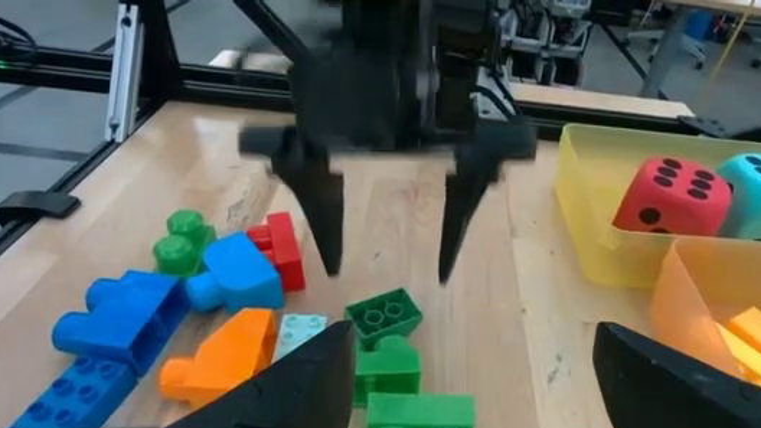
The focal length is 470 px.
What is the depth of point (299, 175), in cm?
28.1
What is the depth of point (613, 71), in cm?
310.8
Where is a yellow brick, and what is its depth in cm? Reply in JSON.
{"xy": [760, 332], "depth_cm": 34.1}
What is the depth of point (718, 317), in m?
0.387
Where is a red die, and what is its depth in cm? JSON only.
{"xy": [678, 196], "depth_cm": 38.2}
